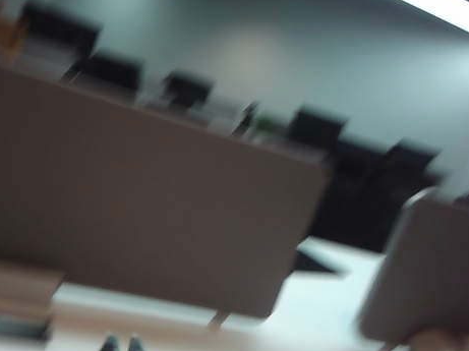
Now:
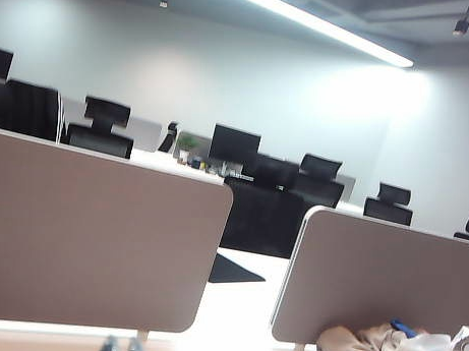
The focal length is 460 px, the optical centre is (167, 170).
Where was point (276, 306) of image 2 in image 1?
[368, 300]
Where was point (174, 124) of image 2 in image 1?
[254, 105]
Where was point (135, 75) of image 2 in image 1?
[216, 55]
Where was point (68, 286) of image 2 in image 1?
[148, 258]
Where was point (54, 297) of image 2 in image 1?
[133, 268]
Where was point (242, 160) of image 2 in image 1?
[326, 146]
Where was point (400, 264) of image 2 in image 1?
out of view
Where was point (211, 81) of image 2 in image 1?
[295, 63]
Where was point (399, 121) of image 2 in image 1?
out of view
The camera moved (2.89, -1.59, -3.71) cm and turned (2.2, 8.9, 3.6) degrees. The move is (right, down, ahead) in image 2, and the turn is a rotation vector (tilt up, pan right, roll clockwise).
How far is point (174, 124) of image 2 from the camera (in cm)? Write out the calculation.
In image 1: (254, 105)
Lens distortion: small
Corrected for the turn = (254, 105) rotated by (-2.2, -8.9, -3.6) degrees = (178, 121)
Disparity in x = 178 - 174 = 4 px, too small to triangulate
Estimated depth ≈ 520.2 cm
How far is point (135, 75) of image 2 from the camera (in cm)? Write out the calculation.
In image 1: (216, 55)
Lens distortion: small
Corrected for the turn = (216, 55) rotated by (-2.2, -8.9, -3.6) degrees = (138, 73)
Disparity in x = 138 - 135 = 3 px, too small to triangulate
Estimated depth ≈ 540.5 cm
